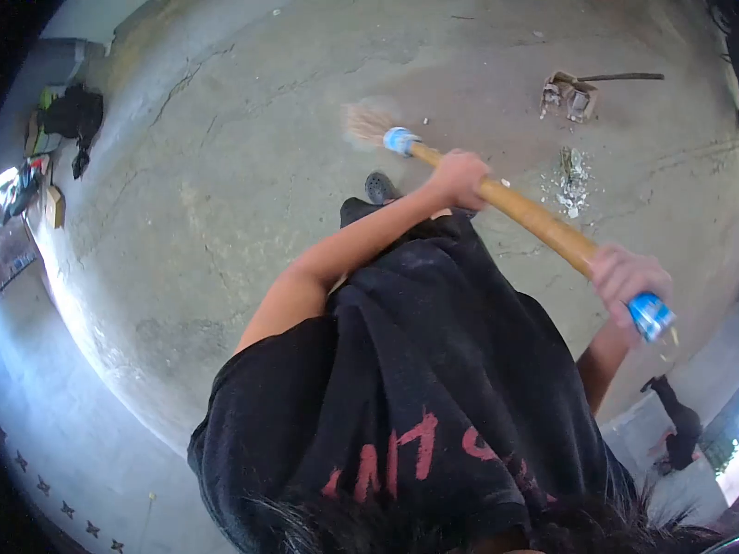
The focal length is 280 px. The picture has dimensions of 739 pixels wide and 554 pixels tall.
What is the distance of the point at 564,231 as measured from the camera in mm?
231

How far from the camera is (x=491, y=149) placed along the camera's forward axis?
1065 mm

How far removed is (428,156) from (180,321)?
1.60 m

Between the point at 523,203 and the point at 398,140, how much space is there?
1.321 ft

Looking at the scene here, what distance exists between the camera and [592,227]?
45.84 inches

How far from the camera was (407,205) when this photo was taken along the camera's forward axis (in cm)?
34.7

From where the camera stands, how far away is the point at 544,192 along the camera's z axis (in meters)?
1.12

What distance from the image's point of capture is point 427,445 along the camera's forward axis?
4.83 inches

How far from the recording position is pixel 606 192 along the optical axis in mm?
1067

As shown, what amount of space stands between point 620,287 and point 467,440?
6.86 inches

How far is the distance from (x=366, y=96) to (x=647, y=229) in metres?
1.81

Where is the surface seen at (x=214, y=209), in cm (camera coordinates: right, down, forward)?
(-76.0, -31.7, 120.1)

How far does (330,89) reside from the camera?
98.6cm

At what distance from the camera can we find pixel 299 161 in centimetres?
113.1

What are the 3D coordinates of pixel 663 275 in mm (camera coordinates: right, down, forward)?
(237, 0, 136)

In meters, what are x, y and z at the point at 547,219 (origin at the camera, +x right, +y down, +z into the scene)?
(0.187, -0.062, 0.253)
